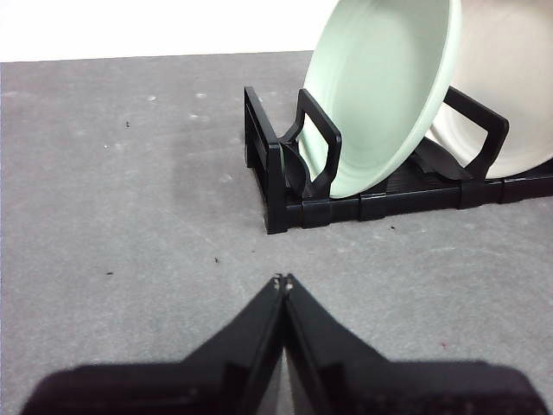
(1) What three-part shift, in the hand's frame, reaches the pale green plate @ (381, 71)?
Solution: Go 3.1 inches to the right, 2.5 inches up and 8.8 inches forward.
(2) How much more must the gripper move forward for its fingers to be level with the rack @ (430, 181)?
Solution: Roughly 8.7 inches ahead of the tips.
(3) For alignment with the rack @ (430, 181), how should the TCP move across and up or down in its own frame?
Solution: Aligning the claw with the rack @ (430, 181) in the tool frame takes 5.2 inches to the right and 1.1 inches down.
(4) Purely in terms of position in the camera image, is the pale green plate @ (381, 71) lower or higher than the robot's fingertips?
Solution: The pale green plate @ (381, 71) is higher in the camera image.
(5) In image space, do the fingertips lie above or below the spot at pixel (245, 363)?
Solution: In the 2D image, the fingertips are above the spot at pixel (245, 363).
